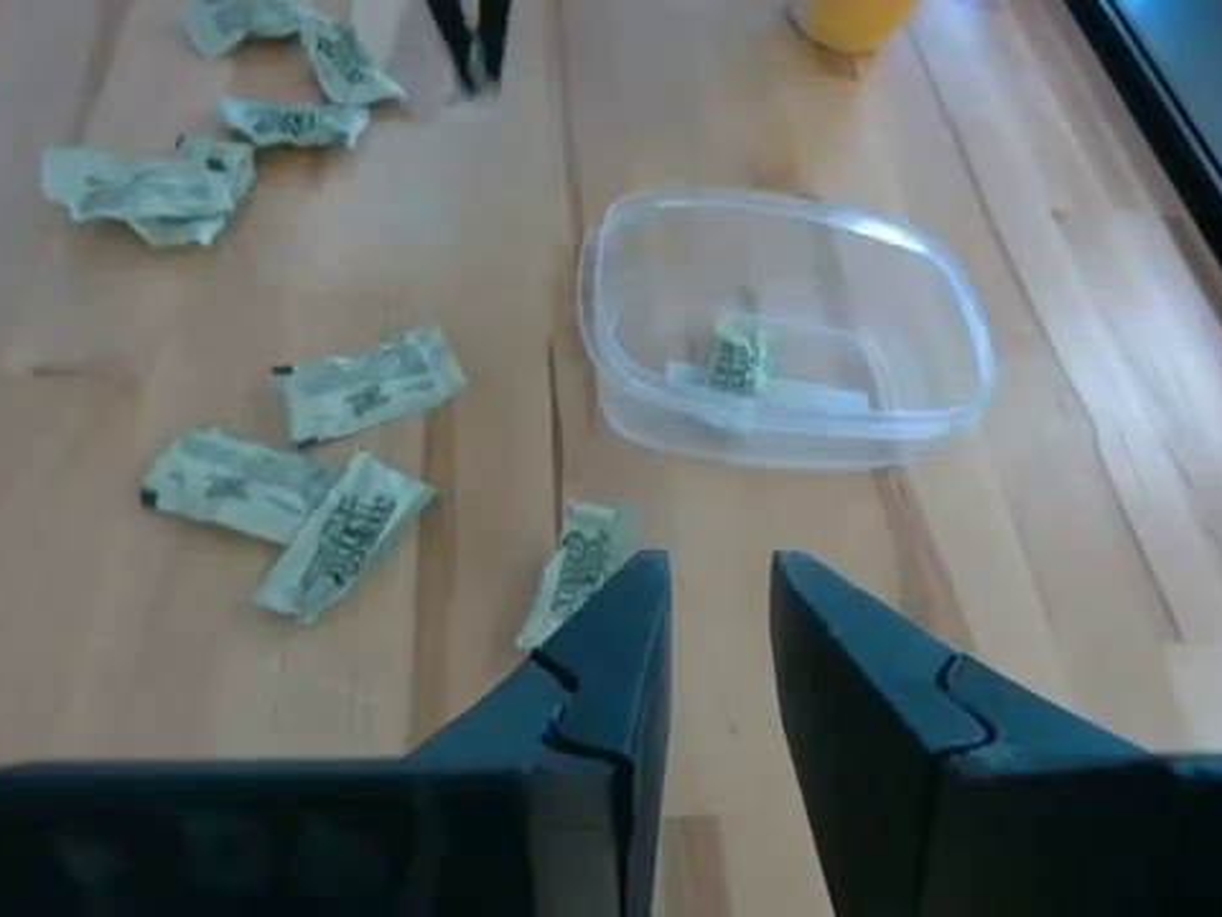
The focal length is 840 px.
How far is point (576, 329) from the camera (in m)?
0.316
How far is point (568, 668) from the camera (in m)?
0.073
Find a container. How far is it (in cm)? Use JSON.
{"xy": [826, 276], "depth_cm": 36.4}
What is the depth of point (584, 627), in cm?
8.2
